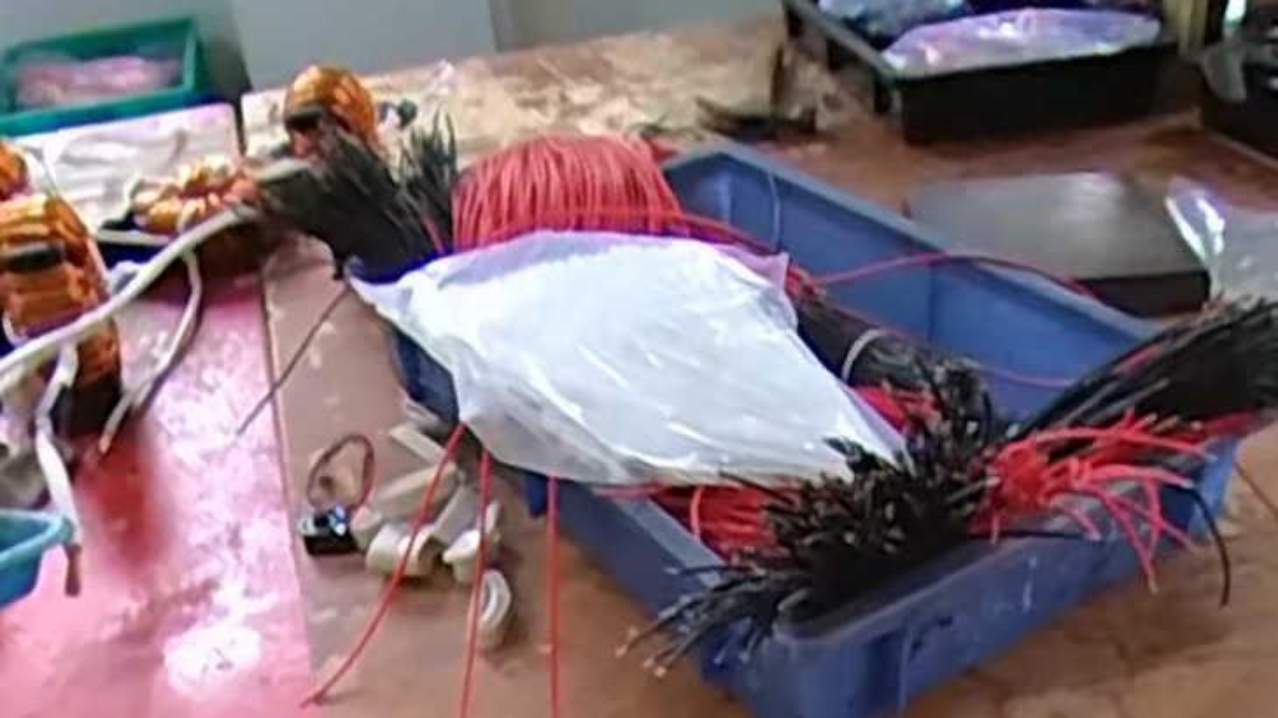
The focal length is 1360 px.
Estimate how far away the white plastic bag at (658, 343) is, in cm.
65.9
